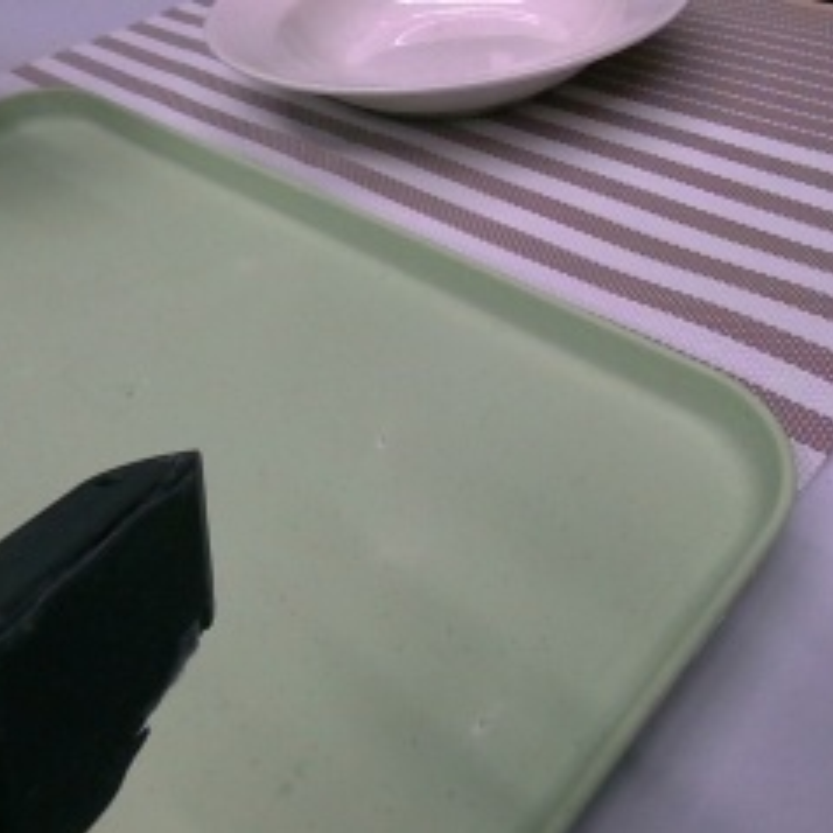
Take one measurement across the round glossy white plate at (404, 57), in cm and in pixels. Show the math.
Actual size ~ 14.5 cm
Edge pixels: (222, 57), (600, 57)
Size in pixels = 600 - 222 = 378 px
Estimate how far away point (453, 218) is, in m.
0.265
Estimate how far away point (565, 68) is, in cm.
26.4
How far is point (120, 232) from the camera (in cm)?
27.5
